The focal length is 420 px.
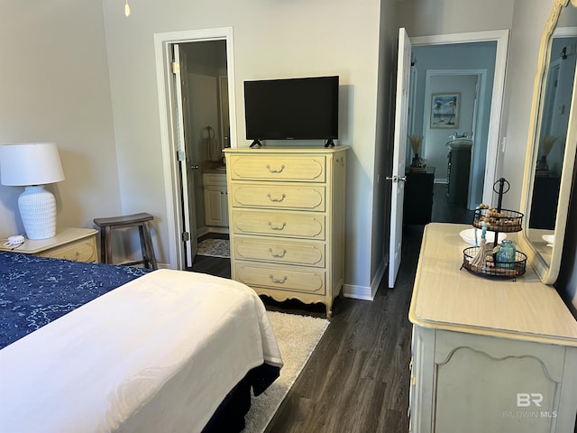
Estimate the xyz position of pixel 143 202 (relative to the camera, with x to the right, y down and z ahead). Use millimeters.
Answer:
(-1417, -137, 4117)

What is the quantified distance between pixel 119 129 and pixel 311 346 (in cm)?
274

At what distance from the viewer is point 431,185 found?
214 inches

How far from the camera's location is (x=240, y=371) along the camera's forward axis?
1.75 m

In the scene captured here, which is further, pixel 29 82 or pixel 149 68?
pixel 149 68

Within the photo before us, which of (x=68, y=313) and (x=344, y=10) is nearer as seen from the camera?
(x=68, y=313)

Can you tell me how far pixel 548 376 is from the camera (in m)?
1.22

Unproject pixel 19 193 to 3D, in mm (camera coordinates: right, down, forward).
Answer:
(-2001, -171, 3125)

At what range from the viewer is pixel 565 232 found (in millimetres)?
1480

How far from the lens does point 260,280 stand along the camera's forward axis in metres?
3.30

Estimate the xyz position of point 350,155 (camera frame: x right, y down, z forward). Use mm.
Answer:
(493, -486, 3357)

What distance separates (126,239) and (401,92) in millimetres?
2919

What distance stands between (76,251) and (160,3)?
87.2 inches

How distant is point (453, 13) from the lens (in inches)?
144

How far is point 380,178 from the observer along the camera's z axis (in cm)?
374

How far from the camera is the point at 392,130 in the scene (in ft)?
13.4

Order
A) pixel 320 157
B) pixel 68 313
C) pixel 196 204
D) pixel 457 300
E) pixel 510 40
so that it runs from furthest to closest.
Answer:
pixel 196 204 > pixel 510 40 > pixel 320 157 > pixel 68 313 > pixel 457 300

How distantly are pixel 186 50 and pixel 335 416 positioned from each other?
4.16 meters

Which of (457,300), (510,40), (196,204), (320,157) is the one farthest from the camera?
(196,204)

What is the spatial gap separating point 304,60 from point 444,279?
7.64 feet

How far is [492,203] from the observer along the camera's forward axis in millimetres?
3850

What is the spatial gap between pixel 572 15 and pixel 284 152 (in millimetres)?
1843

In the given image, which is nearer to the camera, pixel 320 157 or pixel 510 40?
pixel 320 157
